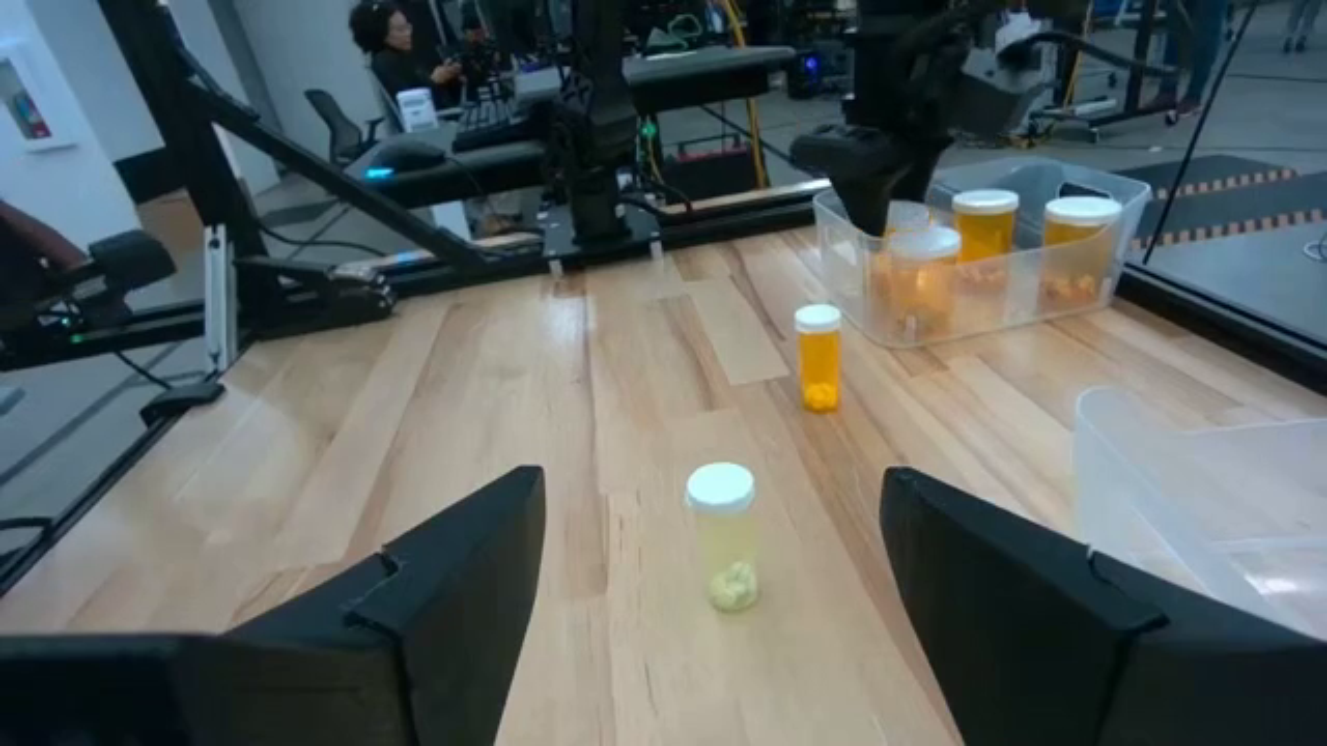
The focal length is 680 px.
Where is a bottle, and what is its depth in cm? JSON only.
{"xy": [720, 483], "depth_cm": 27.4}
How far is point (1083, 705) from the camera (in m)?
0.064
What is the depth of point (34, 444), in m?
2.298
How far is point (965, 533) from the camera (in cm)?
8.3
